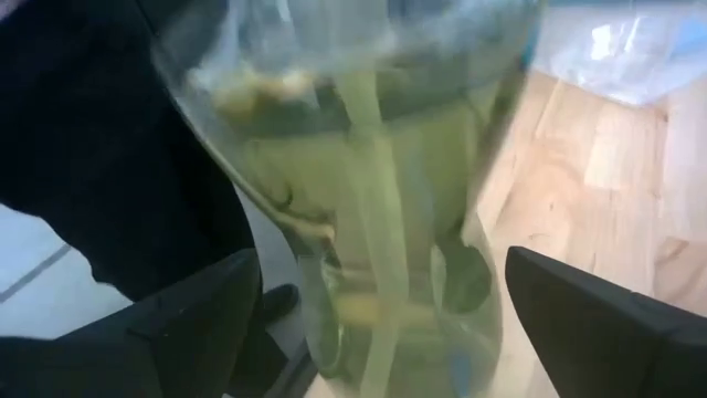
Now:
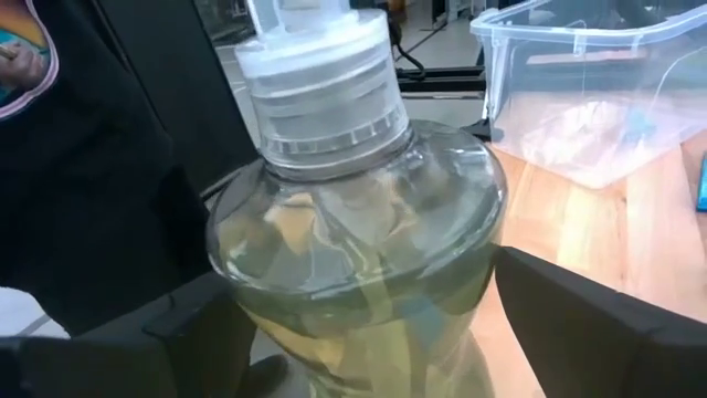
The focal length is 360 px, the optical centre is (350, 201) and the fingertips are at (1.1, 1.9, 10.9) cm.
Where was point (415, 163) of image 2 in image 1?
out of view
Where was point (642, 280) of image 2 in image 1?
[677, 197]
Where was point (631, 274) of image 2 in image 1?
[665, 193]
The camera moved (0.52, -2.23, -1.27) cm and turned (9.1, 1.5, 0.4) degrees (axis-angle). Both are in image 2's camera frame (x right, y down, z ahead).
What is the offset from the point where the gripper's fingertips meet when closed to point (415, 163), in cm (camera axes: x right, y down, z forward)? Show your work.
Same point in image 1: out of view, so can't triangulate
Depth by eye ≈ 9.1 cm
Right of the camera = (x - centre x) * depth / focal length = (415 - 350) * 9.1 / 360 = 1.6 cm
Down from the camera = (y - centre y) * depth / focal length = (163 - 201) * 9.1 / 360 = -1.0 cm
Offset = (right, down, depth) - fingertips = (1.6, -1.0, 9.1) - (1.1, 1.9, 10.9) = (0.5, -2.9, -1.8) cm
Between the fingers? no
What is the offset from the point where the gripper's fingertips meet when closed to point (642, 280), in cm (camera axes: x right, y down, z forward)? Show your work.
Same point in image 1: (677, 197)
Lens distortion: small
With the camera's turn undone = (677, 197) rotated by (-9.1, -1.5, -0.4) degrees = (664, 252)
Shift in y = 252 - 280 = -28 px
Pixels from centre = 252 - 201 = 51 px
Depth = (focal length * move down - pixels from centre * move ahead) / shift = (360 * (-2.23) - 51 * (-1.27)) / (-28) = (-802.8 - (-64.77)) / (-28) = -738.03 / (-28) = 26.4 cm
Right of the camera ≈ 21.7 cm
Down from the camera ≈ 5.9 cm
Offset = (right, down, depth) - fingertips = (21.7, 5.9, 26.4) - (1.1, 1.9, 10.9) = (20.6, 4.0, 15.5) cm
Between the fingers? no
